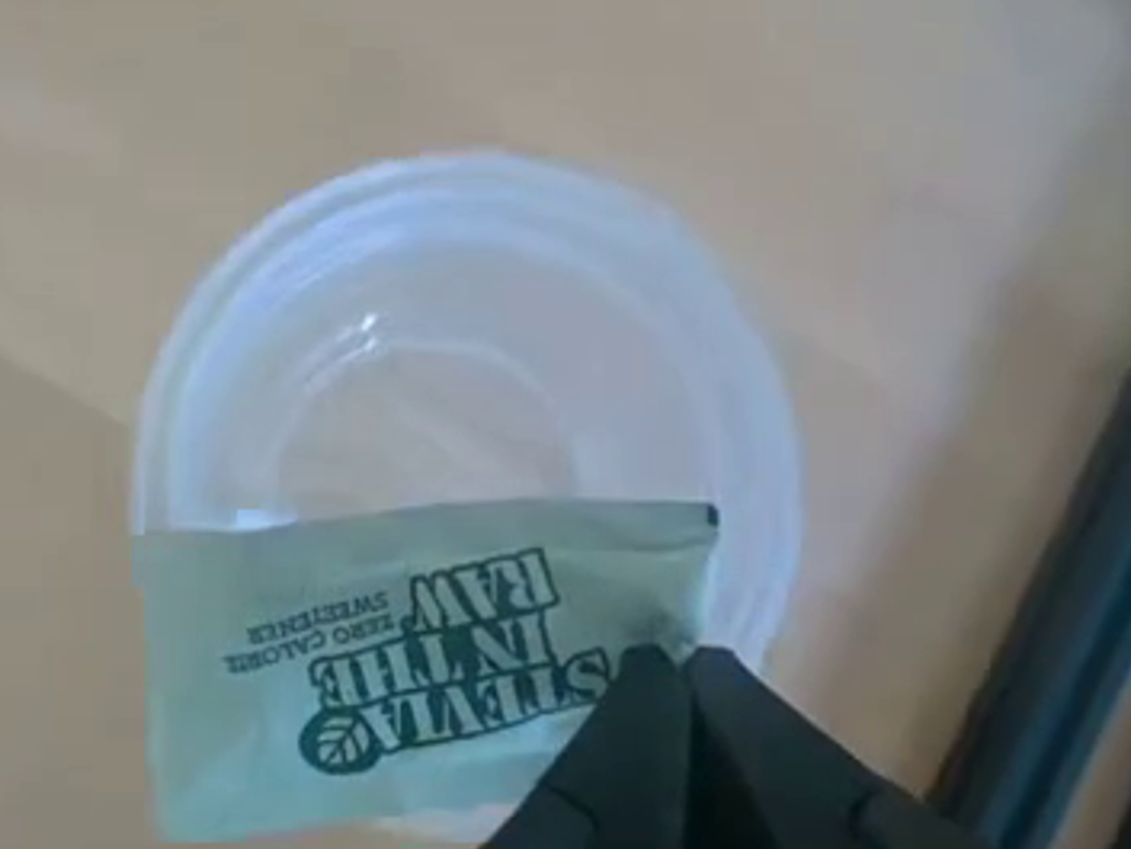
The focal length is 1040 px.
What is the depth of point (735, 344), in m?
0.18
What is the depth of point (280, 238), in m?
0.16
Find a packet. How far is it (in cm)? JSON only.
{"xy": [386, 648], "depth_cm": 11.0}
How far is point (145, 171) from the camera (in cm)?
20.2
